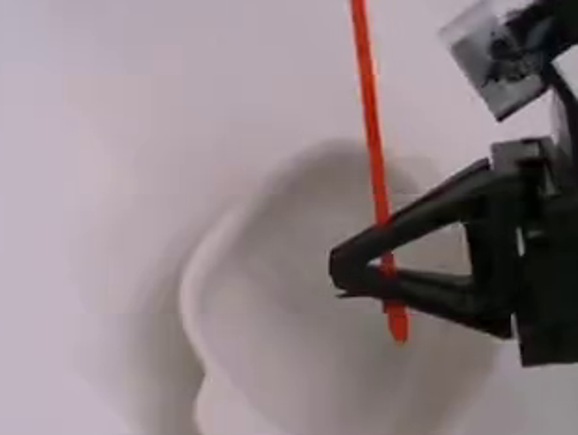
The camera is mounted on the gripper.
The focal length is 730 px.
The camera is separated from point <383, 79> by 54.5 cm.
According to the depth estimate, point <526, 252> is 26.7 cm from the camera.
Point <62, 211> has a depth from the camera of 34.9 cm.
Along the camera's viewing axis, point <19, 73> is 38.8 cm out.
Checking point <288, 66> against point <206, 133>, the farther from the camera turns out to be point <288, 66>.
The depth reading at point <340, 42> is 54.9 cm.
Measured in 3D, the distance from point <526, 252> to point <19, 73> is 27.3 cm.
